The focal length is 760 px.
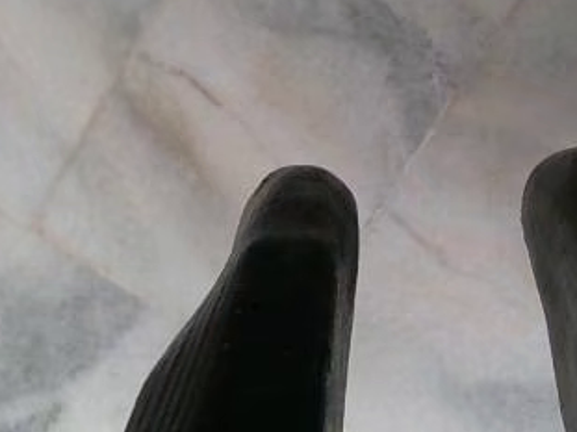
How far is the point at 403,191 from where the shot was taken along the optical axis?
66.5cm

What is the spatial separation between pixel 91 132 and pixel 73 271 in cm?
13.7

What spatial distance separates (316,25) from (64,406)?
44.7 centimetres

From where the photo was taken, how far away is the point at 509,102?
632 millimetres

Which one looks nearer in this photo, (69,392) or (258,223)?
(258,223)

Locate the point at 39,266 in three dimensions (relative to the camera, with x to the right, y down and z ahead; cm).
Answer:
(-24.0, 4.7, 78.0)

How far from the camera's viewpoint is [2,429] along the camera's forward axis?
80.9cm

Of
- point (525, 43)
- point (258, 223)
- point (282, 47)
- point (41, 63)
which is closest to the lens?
point (258, 223)

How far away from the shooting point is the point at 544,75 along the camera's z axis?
2.038ft

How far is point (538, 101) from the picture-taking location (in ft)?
2.049

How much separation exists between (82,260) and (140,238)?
0.213 feet

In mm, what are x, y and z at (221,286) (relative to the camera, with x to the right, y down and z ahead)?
(-7, 7, 80)

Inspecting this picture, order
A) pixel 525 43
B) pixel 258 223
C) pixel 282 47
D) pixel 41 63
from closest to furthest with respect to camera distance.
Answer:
1. pixel 258 223
2. pixel 525 43
3. pixel 282 47
4. pixel 41 63

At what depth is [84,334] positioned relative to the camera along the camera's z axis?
2.534ft

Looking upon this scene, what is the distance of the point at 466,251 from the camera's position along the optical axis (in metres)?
0.653

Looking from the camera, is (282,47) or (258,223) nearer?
(258,223)

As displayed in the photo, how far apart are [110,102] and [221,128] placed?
0.378ft

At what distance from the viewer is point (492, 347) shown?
65.4 centimetres

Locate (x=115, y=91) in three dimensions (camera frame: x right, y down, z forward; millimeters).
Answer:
(-162, -120, 739)

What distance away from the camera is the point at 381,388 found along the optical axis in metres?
0.686

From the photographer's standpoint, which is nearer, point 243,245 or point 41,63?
point 243,245

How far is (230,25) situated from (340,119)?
13.7 centimetres

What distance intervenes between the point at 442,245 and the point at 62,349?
0.389m
